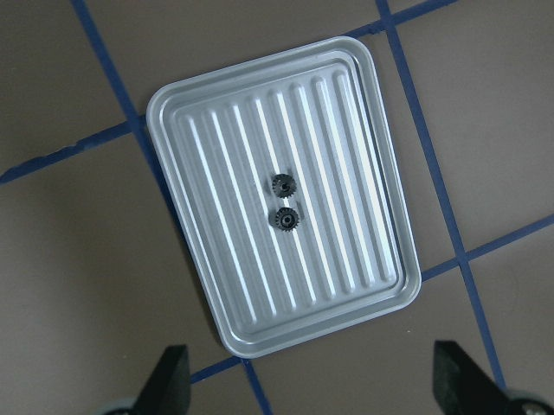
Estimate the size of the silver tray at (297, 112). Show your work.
Physical size ≈ 25.9 cm
Opposite edges: (250, 61), (331, 331)
Size in pixels = √((331 - 250)² + (331 - 61)²) = 282 px
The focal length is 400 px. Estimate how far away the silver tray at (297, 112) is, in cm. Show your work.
Distance = focal length × physical size / size in pixels = 400 × 25.9 / 282 = 36.7 cm
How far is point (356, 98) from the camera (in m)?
0.361
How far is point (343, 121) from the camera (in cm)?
36.3
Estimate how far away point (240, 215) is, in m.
0.367
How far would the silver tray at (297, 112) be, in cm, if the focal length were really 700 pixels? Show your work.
Distance = focal length × physical size / size in pixels = 700 × 25.9 / 282 = 64.3 cm
